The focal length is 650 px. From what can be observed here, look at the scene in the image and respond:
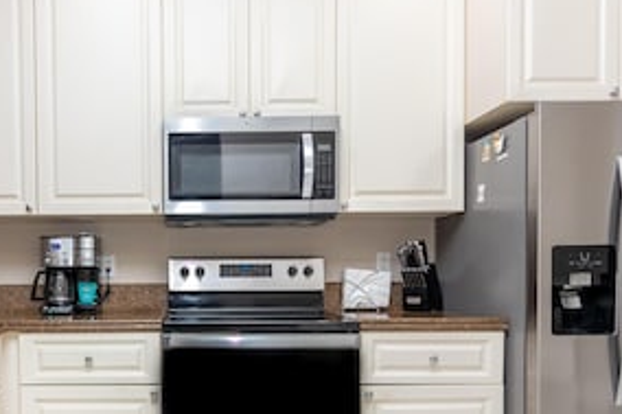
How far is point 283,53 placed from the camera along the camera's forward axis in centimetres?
273

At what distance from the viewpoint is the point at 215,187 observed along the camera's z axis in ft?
8.29

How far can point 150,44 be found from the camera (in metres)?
2.63

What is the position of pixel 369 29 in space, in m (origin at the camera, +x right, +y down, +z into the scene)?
(0.20, -0.68, 2.79)

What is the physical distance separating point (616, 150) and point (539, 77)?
1.24ft

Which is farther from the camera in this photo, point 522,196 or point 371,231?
point 371,231

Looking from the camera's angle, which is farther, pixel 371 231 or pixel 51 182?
pixel 371 231

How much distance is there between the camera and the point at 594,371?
2.30 m

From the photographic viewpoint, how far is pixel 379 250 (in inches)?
118

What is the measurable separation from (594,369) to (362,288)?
34.5 inches

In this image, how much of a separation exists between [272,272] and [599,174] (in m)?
1.20

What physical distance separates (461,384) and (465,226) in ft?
2.20

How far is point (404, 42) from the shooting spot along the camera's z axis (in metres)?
2.82

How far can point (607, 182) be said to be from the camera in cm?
236

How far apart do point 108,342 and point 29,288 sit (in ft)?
2.32

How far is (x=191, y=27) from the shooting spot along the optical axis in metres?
2.66

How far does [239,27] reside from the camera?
2.70 metres

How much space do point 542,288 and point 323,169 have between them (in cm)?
86

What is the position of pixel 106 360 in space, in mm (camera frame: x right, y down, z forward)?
(-737, 549, 2224)

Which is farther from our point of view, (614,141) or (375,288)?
(375,288)

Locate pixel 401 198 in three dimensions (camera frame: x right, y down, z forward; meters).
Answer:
(0.34, -0.02, 2.77)
